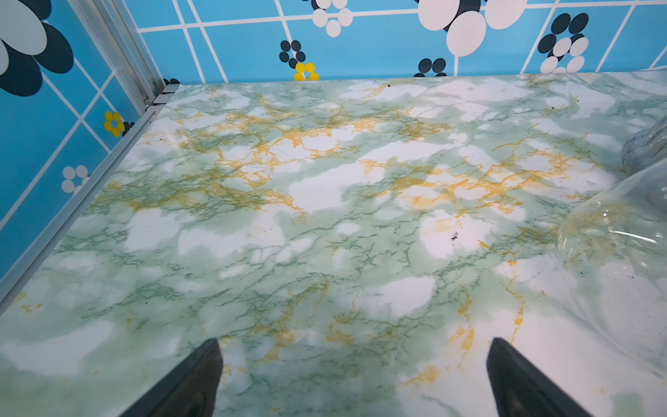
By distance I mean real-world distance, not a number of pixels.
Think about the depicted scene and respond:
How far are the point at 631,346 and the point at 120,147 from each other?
535 millimetres

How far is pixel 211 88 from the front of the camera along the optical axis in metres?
0.386

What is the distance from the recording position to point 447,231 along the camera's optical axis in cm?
21.5

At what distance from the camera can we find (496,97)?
1.074 feet

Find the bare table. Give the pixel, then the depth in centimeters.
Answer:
(325,201), 24.4 centimeters

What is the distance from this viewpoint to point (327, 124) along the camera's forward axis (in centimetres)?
31.8

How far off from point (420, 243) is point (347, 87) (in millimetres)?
243

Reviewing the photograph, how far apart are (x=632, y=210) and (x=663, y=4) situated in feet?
1.166

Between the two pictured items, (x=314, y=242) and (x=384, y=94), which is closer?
(x=314, y=242)

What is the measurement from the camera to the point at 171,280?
0.210m

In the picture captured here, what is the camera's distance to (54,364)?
18.2 centimetres

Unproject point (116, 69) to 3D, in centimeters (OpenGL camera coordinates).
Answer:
(-30.1, 18.2, -39.2)

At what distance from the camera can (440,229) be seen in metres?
0.217

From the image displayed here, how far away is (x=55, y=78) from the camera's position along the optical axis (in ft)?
1.047

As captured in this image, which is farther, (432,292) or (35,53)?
(35,53)

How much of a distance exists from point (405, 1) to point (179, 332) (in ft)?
1.372

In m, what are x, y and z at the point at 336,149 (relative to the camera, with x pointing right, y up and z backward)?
(0.005, 0.060, -0.289)
